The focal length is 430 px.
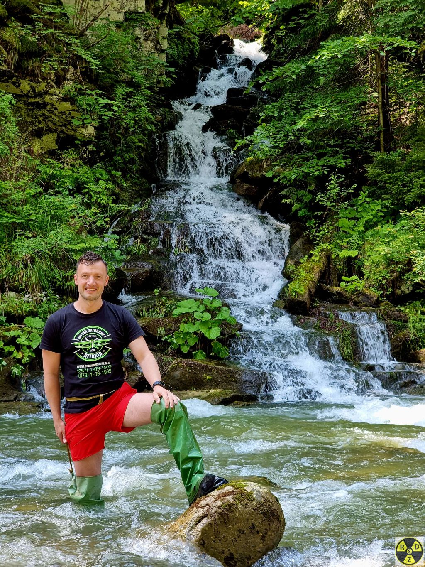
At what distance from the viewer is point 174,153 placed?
1592cm

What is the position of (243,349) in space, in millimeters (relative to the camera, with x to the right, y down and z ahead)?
(625, 1325, 8656)

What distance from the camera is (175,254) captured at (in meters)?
11.6

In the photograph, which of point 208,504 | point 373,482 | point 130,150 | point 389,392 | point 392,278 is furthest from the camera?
point 130,150

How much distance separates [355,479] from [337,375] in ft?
14.1

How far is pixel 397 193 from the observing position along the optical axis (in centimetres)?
1062

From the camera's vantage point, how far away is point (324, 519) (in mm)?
3275

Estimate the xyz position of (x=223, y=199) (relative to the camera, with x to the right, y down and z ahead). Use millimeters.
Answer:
(347, -2765, 14234)

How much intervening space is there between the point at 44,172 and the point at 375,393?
8.88m

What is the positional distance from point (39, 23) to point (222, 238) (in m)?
7.20

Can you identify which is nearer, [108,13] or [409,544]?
[409,544]

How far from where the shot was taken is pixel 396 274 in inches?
390

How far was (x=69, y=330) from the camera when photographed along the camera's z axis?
2.93 meters

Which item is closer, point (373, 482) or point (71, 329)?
point (71, 329)

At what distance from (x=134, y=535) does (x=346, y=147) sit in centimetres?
1236

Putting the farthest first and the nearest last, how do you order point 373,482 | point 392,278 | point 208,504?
point 392,278 > point 373,482 > point 208,504

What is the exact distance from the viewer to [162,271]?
1100 centimetres

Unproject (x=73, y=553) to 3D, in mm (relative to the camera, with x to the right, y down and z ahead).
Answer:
(-869, 1681, 2707)

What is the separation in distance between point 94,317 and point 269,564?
1.89 metres

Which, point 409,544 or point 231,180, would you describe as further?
point 231,180

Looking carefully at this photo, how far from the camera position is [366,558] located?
266cm

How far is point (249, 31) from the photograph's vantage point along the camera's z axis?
26.3m

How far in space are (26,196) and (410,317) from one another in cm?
861
